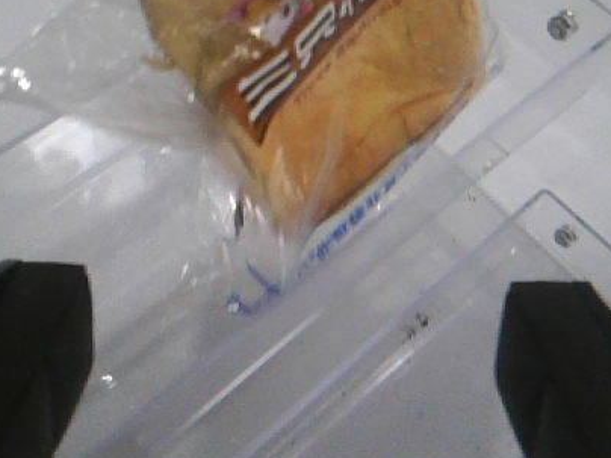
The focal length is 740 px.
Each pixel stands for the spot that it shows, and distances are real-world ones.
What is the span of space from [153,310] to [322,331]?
69mm

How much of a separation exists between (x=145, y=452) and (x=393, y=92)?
17.3cm

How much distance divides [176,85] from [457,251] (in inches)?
7.50

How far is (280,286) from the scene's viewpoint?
192mm

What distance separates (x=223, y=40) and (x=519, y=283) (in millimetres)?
75

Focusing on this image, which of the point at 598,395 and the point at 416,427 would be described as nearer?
the point at 598,395

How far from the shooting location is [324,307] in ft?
1.006

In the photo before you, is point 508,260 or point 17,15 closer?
point 508,260

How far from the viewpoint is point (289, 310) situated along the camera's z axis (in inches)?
12.04

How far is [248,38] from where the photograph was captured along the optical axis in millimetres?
144

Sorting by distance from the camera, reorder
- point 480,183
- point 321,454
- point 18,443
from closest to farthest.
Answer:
point 18,443
point 321,454
point 480,183

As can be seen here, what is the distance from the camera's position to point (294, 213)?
0.176 m

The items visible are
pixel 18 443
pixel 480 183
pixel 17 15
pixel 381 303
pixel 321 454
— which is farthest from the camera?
pixel 17 15

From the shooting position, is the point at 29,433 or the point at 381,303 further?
the point at 381,303

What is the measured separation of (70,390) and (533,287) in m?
0.066

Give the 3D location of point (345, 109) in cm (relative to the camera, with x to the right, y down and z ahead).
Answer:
(0.9, -2.8, 16.9)

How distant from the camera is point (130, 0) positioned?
0.157 m

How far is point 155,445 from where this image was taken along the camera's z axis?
0.283 metres

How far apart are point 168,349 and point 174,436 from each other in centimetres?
3.2

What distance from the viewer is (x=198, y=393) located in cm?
29.1

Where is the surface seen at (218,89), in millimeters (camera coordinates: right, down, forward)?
(-17, -27, 145)

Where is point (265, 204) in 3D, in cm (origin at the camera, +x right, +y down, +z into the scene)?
(-0.9, -0.6, 17.0)

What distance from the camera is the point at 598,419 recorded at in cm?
8.2
